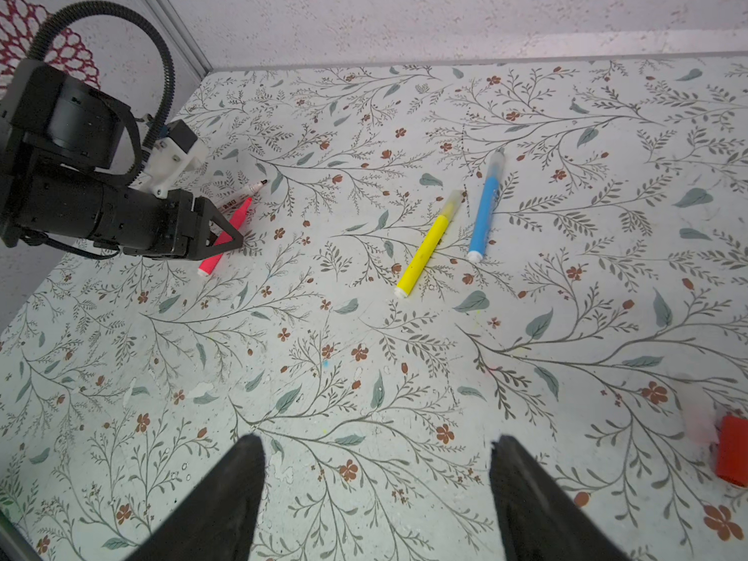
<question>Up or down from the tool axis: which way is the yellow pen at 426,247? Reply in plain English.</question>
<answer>In the gripper's own frame, pointing straight at the yellow pen at 426,247 requires the gripper to move down.</answer>
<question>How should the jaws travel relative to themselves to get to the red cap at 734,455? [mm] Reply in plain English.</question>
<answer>In gripper coordinates, the offset from the fingertips to the red cap at 734,455 is 235 mm right, 116 mm down and 79 mm forward.</answer>
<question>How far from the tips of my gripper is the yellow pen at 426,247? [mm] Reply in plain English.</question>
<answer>Straight-line range from the fingertips to the yellow pen at 426,247: 278 mm.</answer>
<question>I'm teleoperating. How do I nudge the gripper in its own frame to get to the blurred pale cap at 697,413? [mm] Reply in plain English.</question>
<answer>The TCP reaches the blurred pale cap at 697,413 after a tool-frame translation of 235 mm right, 114 mm down and 108 mm forward.</answer>
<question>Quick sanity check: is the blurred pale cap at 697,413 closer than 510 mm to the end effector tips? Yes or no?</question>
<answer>Yes.</answer>
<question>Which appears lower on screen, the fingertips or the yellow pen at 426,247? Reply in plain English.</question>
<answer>The fingertips are lower in the image.</answer>
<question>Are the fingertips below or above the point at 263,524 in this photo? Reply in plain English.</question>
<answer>The fingertips appear above the point at 263,524 in the photo.</answer>
